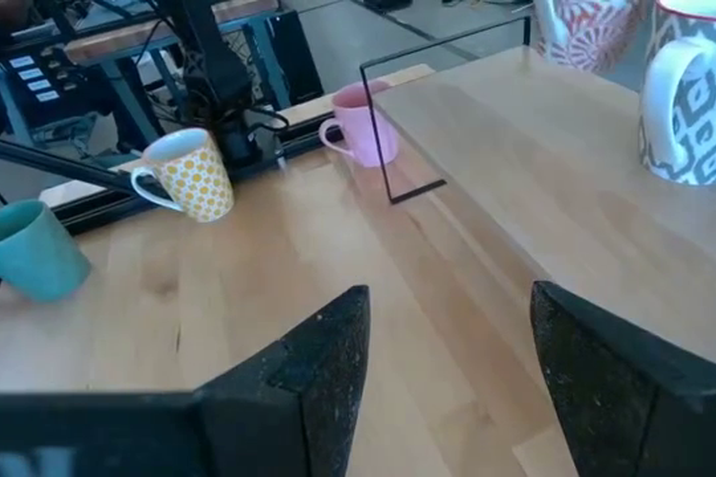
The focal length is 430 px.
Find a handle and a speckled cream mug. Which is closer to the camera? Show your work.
Handle: at (672, 61), depth ≈ 22.5 cm
Speckled cream mug: at (183, 158), depth ≈ 53.5 cm
Compare the depths: 22.5 < 53.5
Closer: handle
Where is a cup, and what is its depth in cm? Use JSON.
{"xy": [32, 256], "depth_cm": 49.0}
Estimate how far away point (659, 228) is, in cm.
25.4
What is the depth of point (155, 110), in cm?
201.9
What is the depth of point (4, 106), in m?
1.77
